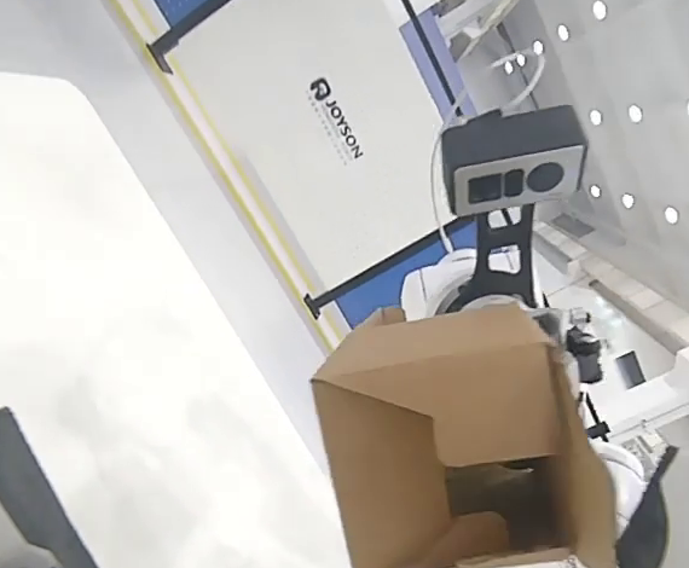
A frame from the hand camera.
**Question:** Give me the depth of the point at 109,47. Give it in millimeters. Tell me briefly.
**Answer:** About 2636 mm.

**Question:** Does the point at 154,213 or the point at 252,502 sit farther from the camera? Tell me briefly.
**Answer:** The point at 154,213 is the more distant one.

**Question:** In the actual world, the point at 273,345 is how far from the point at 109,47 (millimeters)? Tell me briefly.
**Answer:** About 1386 mm.

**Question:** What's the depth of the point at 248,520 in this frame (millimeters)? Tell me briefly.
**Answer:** 524 mm or so.

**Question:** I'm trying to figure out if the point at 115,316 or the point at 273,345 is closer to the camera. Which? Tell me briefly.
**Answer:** The point at 115,316 is in front.

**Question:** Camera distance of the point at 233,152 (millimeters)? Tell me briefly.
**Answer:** Estimated at 3204 mm.

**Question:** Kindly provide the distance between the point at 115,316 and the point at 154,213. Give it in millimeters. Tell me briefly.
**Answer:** That's roughly 204 mm.

